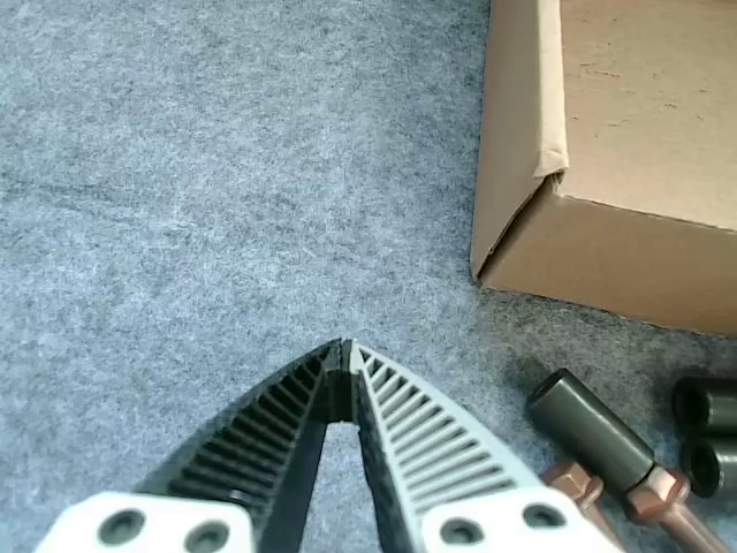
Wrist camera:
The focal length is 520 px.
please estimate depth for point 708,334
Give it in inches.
7.0 in
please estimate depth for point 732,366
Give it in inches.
6.9 in
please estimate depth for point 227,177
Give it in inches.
7.5 in
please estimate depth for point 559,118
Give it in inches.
4.9 in
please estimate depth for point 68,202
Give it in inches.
7.2 in
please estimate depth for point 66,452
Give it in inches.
5.9 in
